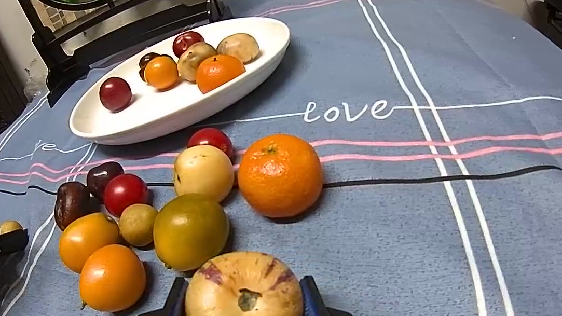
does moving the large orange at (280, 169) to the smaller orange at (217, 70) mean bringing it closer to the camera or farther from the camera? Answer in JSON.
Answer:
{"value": "farther"}
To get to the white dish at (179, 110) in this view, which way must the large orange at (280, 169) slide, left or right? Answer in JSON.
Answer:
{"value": "left"}
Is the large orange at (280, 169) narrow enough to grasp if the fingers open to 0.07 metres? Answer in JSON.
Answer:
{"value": true}
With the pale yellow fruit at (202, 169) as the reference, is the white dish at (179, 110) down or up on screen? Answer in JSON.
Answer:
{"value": "up"}
